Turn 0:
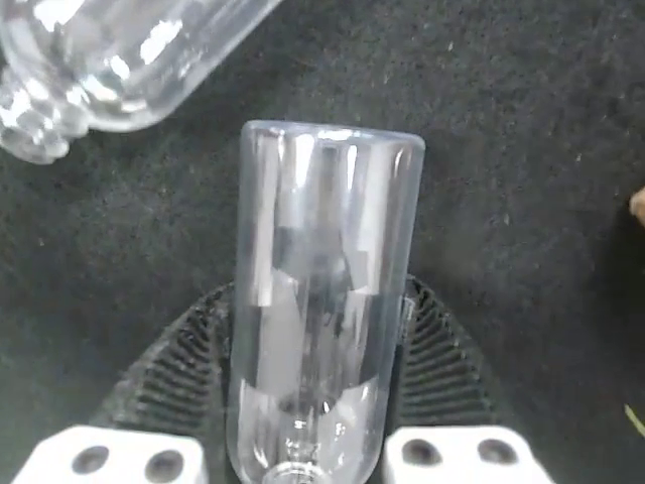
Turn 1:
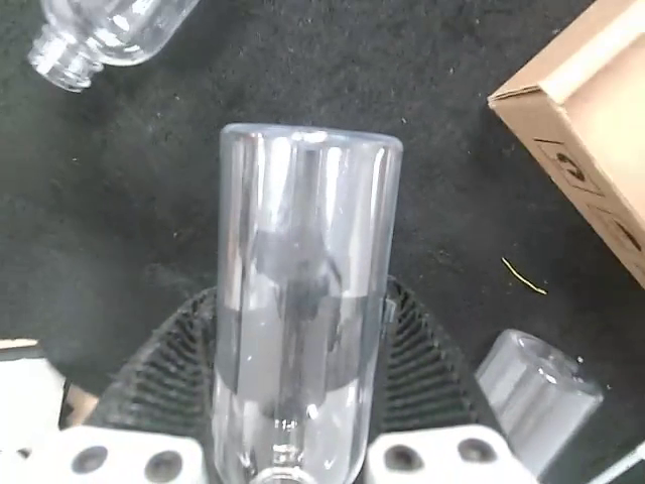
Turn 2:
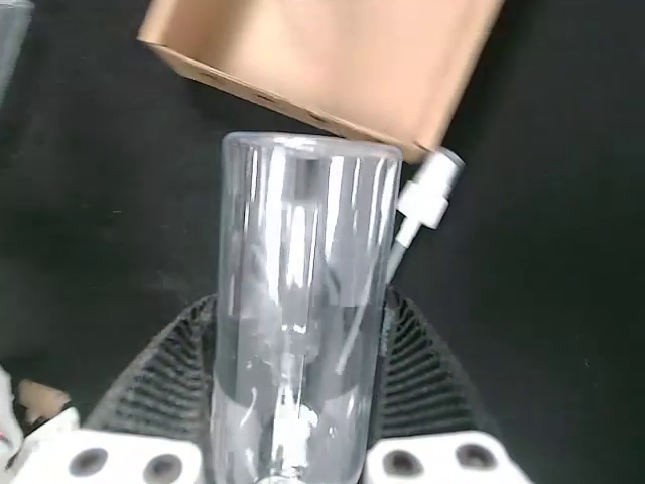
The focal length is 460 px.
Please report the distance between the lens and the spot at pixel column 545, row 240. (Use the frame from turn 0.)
Around 12.9 centimeters

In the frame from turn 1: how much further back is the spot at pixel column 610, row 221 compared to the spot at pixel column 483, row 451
Around 8.0 centimeters

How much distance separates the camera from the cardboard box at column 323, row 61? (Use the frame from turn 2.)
Around 27.1 centimeters

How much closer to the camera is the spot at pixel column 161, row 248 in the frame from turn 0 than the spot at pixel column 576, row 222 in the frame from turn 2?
13.0 centimeters

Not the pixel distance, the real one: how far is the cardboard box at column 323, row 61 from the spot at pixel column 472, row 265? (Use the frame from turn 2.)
Around 15.0 centimeters

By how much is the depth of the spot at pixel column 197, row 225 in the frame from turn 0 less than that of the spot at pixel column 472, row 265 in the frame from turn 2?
13.9 centimeters

